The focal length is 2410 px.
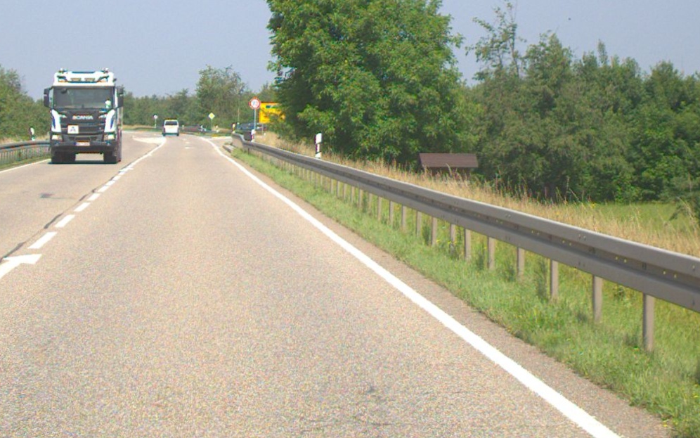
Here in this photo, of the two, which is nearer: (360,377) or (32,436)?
(32,436)

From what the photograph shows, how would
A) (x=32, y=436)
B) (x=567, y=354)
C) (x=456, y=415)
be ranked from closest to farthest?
(x=32, y=436) → (x=456, y=415) → (x=567, y=354)

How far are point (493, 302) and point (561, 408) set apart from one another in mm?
7218

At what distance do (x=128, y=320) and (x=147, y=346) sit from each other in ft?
6.90

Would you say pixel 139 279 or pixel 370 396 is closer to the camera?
pixel 370 396

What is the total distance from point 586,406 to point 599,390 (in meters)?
0.82

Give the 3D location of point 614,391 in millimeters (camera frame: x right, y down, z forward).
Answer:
(1509, 975, 13889)

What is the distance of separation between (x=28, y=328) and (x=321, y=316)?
2.67 m

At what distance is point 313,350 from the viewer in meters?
16.1

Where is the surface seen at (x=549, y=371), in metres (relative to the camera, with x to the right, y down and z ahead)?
(1.22, 0.93, 14.88)

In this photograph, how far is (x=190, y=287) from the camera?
22.0 m

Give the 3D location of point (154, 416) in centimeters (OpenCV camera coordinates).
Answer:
(-100, 100, 1231)

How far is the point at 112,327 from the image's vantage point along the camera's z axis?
17531 mm

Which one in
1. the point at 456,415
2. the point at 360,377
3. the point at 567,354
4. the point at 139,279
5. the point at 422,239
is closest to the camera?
the point at 456,415

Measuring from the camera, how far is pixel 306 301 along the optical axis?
20224 mm

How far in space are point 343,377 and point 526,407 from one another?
1.77m

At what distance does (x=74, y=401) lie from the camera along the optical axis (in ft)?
42.4

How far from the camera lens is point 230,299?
20604 mm

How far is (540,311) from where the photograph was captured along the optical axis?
1811cm

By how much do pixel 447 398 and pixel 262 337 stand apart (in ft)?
12.7

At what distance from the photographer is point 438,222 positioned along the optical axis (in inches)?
1226

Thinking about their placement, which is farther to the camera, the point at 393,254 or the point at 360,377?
the point at 393,254

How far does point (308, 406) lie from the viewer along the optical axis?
42.2 feet
